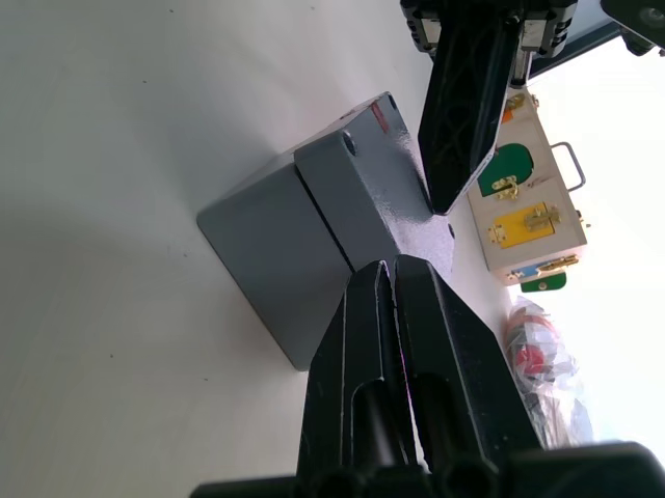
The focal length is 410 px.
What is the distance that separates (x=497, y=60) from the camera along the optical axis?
0.439 feet

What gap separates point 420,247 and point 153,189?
0.080 m

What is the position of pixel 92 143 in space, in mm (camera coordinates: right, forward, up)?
(-61, 101, 26)

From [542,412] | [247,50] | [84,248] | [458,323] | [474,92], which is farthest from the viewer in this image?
[542,412]

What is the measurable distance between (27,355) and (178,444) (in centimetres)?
4.0

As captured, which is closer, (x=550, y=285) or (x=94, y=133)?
(x=94, y=133)

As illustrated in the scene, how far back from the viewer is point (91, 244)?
94mm

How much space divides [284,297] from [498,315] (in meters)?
0.435

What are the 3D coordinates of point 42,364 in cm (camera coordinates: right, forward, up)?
(-5.8, 8.0, -2.3)

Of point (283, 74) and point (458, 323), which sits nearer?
point (458, 323)

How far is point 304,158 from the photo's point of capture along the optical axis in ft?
0.356

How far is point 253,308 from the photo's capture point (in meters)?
0.135

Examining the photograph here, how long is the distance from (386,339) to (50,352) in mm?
67

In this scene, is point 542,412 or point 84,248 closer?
point 84,248

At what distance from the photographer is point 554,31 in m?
0.143

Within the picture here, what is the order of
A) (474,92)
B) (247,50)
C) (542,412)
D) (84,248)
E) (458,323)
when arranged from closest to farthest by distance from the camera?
(458,323) < (84,248) < (474,92) < (247,50) < (542,412)

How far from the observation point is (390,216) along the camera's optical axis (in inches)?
4.53

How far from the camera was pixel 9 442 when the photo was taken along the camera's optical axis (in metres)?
0.074

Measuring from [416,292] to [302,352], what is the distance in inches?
2.65

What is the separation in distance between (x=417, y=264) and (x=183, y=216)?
0.070 metres

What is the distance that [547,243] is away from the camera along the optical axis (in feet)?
1.576

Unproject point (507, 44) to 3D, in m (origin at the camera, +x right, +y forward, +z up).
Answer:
(0.056, 0.136, 0.068)

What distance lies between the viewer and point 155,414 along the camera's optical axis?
0.314 feet
